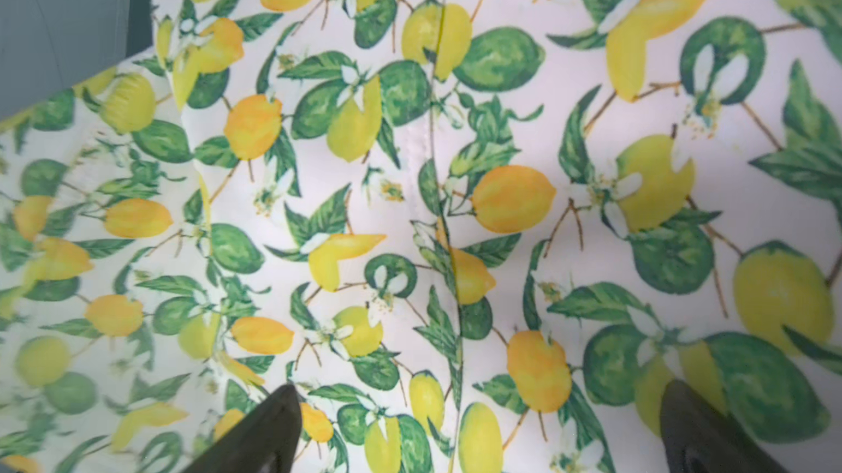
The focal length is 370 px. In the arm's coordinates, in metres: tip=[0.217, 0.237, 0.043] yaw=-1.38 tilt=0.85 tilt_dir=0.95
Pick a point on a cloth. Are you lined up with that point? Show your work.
Cloth: at (510, 154)
Where the gripper would land if lowered vertically: (523, 376)
Gap right in the picture ≈ 0.002 m
Gap up in the picture ≈ 0.065 m
Picture right, in the arm's axes = (cos(yaw), sin(yaw)) = (cos(-1.38), sin(-1.38)) = (0.190, -0.982)
Picture up, in the arm's axes = (-sin(yaw), cos(yaw)) = (0.982, 0.190)
Move = gap right × picture right + gap up × picture up = 0.002 × (0.190, -0.982) + 0.065 × (0.982, 0.190) = (0.064, 0.010) m
Target = tip + move = (0.217, 0.237) + (0.064, 0.010) = (0.281, 0.247) m
Distance to move = √(0.064² + 0.010²) = 0.065 m
Lined up (within 0.02 m)? 0.065 ≥ 0.02, so no
